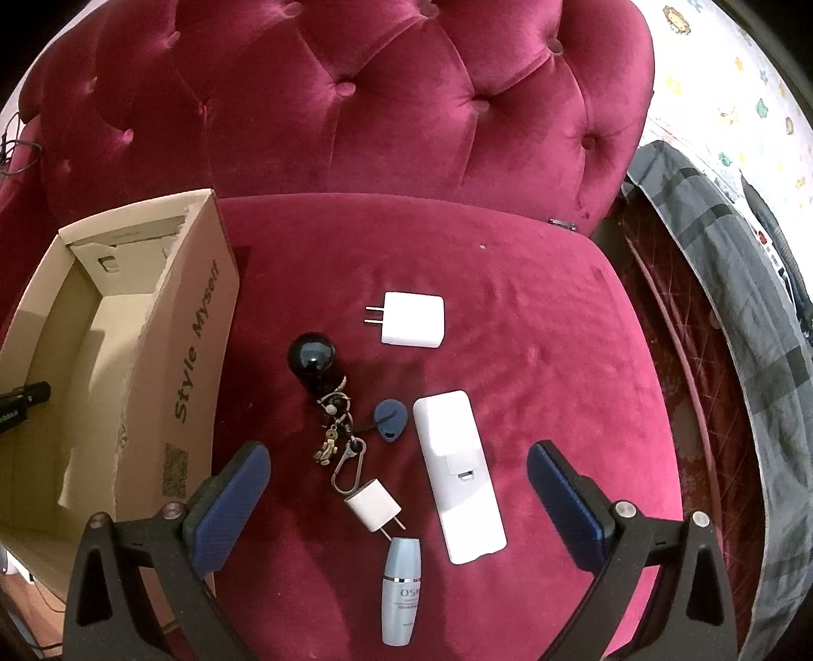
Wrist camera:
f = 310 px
Determine whether the black ball or the seat cushion is closer to the camera.

black ball

Given the pale blue bottle and the carabiner, return the one farther from the camera.

carabiner

Quick check: the blue fob wider than 6 centimetres? (Y/N)

N

What's the camera depth reading for the large white charger at (414, 326) in centimeters? Leave out the unit.

25.3

which one closer to camera, the crimson tufted armchair or the white remote?

white remote

